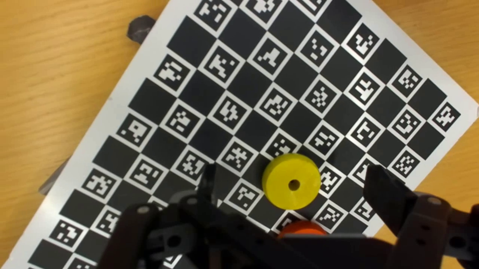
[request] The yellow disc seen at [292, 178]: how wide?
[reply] That'd be about 37 millimetres.
